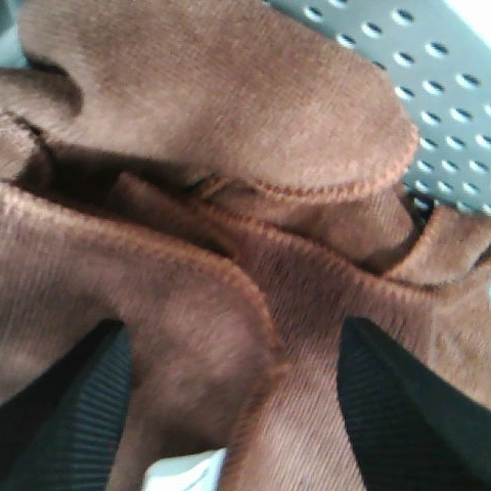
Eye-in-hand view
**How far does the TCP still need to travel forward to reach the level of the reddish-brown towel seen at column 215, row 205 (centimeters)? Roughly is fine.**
4 centimeters

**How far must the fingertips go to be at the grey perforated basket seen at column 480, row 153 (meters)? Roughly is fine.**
0.08 meters

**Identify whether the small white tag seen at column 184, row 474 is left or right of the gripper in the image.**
left

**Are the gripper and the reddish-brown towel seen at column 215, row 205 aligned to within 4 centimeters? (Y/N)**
Y

